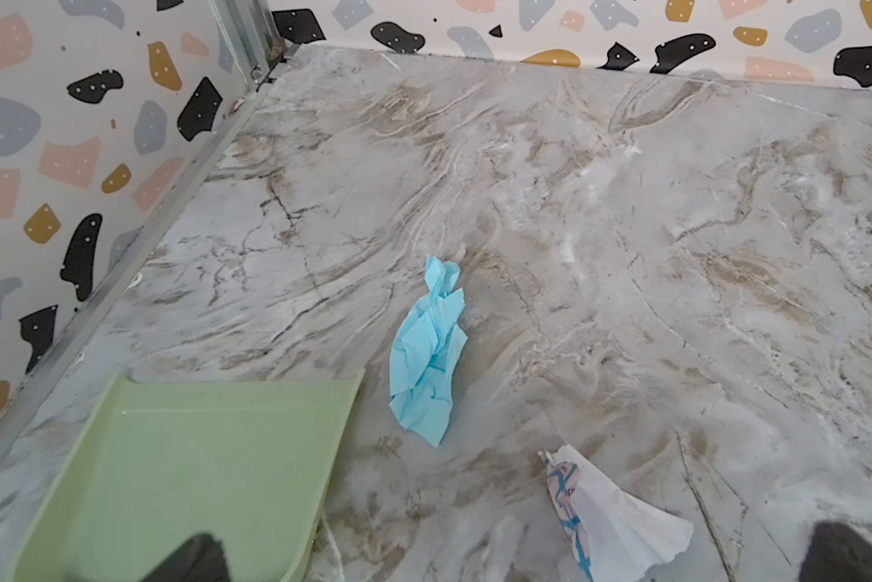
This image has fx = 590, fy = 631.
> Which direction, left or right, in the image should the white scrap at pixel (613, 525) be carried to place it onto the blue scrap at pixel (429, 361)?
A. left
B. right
A
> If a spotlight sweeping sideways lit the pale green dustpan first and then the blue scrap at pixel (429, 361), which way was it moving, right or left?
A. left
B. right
B
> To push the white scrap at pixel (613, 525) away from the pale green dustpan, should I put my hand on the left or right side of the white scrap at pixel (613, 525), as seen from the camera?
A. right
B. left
B
